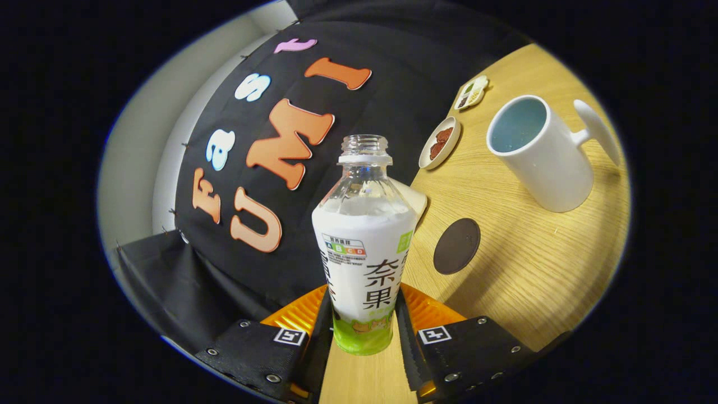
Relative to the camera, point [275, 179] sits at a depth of 23.9 inches.
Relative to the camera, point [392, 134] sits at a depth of 22.2 inches.
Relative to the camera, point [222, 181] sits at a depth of 24.0 inches.
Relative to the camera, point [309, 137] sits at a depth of 22.2 inches.
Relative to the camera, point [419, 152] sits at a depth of 22.9 inches.
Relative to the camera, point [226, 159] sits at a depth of 22.9 inches.
